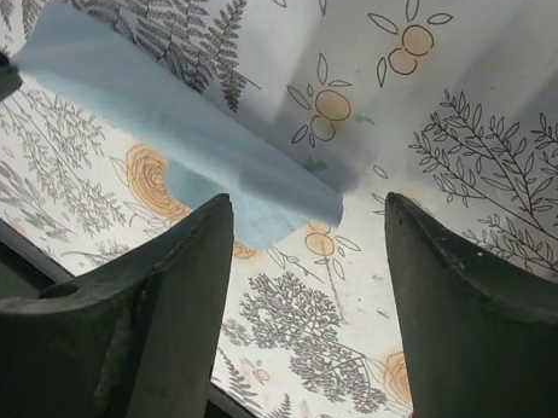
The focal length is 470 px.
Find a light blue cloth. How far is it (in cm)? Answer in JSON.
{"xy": [77, 58], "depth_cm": 16.7}
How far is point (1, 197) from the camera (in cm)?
28.2
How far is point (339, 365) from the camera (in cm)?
21.8
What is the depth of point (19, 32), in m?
0.212
